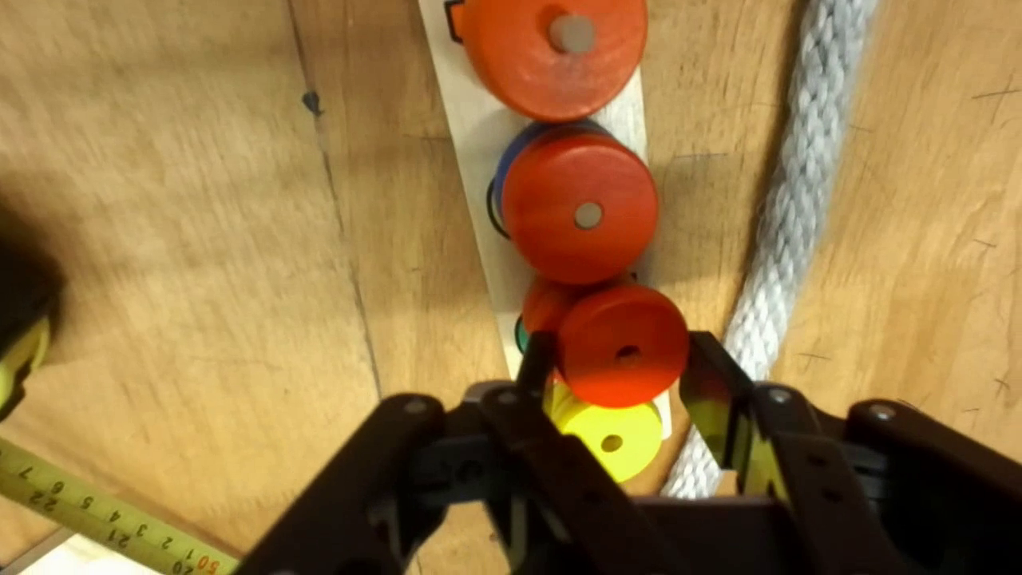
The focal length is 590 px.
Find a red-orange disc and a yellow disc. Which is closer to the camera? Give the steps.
Red-orange disc: at (555, 85), depth ≈ 13.4 cm
Yellow disc: at (619, 432), depth ≈ 18.5 cm
Depths: 13.4 < 18.5
Answer: red-orange disc
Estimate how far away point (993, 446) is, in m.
0.277
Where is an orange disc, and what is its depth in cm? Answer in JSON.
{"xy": [623, 342], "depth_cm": 15.9}
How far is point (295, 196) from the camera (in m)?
0.167
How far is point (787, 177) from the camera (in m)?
0.180
